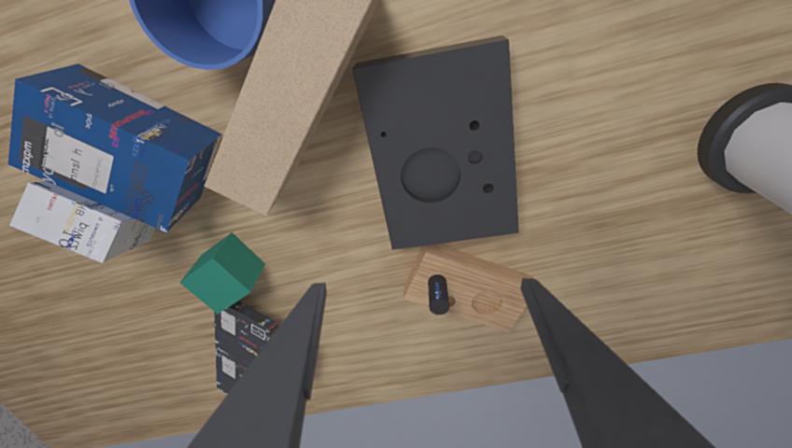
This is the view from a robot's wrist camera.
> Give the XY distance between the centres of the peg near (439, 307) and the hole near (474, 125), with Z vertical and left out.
6 in
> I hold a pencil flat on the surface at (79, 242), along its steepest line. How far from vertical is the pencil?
67 degrees
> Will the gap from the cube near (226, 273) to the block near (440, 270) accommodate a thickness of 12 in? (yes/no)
no
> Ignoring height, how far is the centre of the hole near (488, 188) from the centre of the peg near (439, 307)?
4 in
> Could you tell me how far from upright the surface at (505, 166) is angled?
90 degrees
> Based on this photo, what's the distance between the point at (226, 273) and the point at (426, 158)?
8 in
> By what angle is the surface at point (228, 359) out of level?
25 degrees
